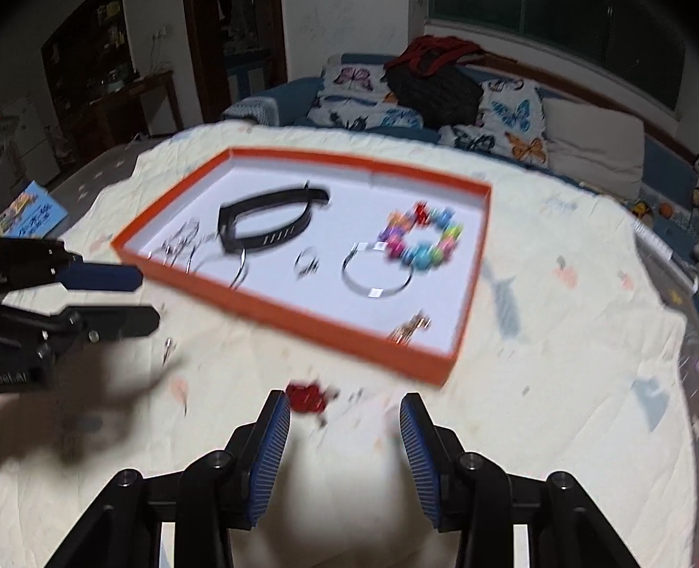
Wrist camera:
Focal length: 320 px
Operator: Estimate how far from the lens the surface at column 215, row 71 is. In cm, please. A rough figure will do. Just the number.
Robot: 199
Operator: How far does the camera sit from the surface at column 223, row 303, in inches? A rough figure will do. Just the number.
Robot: 8
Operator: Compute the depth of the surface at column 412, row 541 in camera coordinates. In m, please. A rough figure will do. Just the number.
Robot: 0.10
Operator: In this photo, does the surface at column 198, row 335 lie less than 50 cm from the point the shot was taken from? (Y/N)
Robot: Y
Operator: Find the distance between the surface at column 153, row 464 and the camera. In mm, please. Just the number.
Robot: 127
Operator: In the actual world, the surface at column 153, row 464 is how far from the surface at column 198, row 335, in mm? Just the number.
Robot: 90
